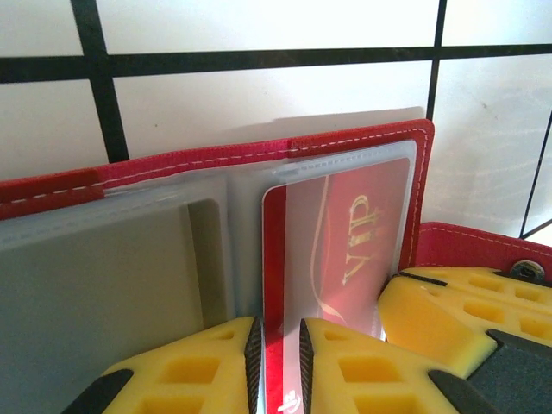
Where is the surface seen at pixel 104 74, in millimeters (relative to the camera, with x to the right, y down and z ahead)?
(-31, -25, 62)

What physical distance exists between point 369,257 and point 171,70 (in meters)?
0.08

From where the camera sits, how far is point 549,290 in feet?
0.37

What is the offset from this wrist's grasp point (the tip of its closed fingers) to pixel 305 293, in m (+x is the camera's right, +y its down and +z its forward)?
(0.007, -0.010, 0.003)

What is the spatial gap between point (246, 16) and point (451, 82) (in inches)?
3.19

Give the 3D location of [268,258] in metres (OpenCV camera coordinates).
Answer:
(-0.001, 0.012, 0.084)

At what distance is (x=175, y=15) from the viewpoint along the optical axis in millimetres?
66

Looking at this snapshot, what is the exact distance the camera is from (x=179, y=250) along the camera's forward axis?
7.1 centimetres

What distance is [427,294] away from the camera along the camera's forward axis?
0.10 meters

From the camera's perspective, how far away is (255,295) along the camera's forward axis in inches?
3.43

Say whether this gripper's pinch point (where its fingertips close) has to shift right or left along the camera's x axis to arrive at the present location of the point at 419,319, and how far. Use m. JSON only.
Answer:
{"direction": "right", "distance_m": 0.043}

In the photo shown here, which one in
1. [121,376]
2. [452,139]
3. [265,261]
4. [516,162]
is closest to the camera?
[121,376]

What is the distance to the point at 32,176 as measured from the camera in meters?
0.06

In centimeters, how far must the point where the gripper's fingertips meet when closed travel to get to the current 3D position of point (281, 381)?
2.0

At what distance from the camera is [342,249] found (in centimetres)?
10.0

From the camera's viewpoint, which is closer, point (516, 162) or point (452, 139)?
point (452, 139)

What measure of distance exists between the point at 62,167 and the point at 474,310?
0.371ft

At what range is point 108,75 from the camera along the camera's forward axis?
0.206ft

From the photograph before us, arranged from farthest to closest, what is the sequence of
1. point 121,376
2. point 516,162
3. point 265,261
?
point 516,162 > point 265,261 > point 121,376

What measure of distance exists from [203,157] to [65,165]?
0.03 m

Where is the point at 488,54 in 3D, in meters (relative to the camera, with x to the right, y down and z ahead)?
(0.079, -0.057, 0.124)

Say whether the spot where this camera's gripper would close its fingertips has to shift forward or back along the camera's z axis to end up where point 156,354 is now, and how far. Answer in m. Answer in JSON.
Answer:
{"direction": "back", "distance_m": 0.025}

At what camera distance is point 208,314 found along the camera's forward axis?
81 millimetres

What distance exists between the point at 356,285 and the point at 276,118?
2.37 inches

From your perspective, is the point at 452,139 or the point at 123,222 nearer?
the point at 123,222

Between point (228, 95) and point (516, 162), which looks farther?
point (516, 162)

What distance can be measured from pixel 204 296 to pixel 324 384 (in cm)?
3.3
